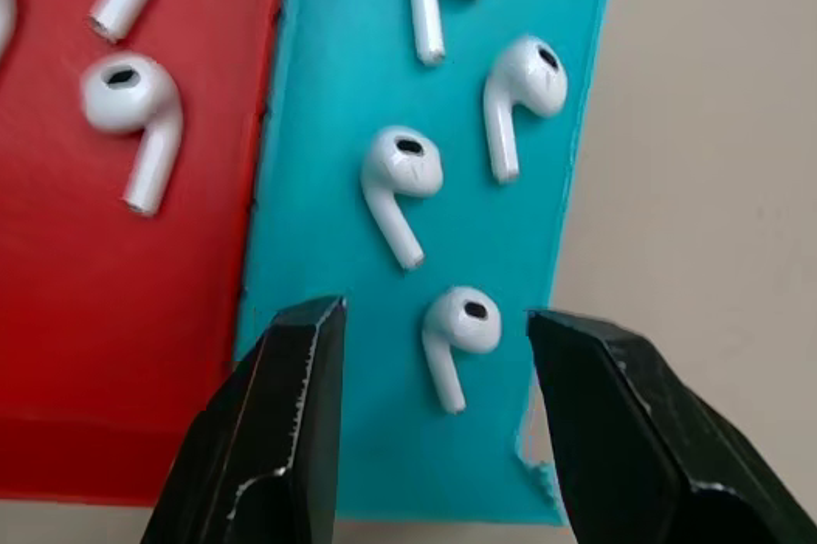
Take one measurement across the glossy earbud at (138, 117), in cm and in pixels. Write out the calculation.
True span ≈ 2.5 cm
Opposite edges: (109, 56), (167, 179)
Span in pixels = √((167 − 109)² + (179 − 56)²) = 136 px
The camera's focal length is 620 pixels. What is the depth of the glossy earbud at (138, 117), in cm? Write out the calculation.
Distance from the camera = focal length × true span ÷ span in pixels = 620 × 2.5 ÷ 136 = 11.4 cm
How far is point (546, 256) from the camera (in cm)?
14.9
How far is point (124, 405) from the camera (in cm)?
13.3
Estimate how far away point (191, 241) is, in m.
0.131
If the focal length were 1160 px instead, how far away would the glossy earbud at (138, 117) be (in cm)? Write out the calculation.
Distance from the camera = focal length × true span ÷ span in pixels = 1160 × 2.5 ÷ 136 = 21.3 cm
